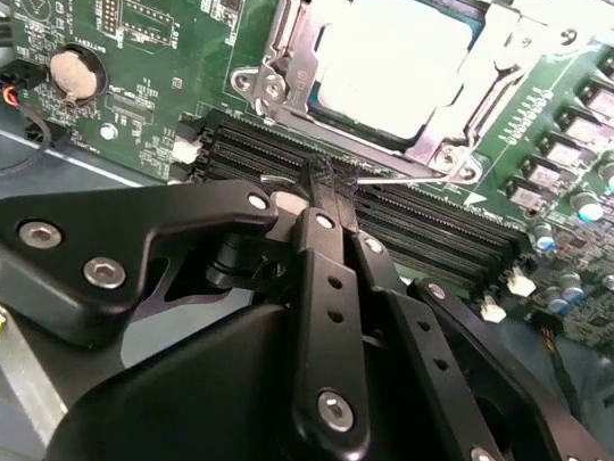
front-most of the surface at (284, 317), the chip at (397, 46): the surface at (284, 317)
range the chip at (397, 46) to the surface at (284, 317): 0.101 meters
camera depth of the surface at (580, 332): 0.223 meters
depth offset the surface at (332, 198) relative to the surface at (266, 395): 0.070 meters
the surface at (142, 130) vs the surface at (61, 233) nearer: the surface at (61, 233)
distance the surface at (142, 130) to the surface at (332, 198): 0.101 meters
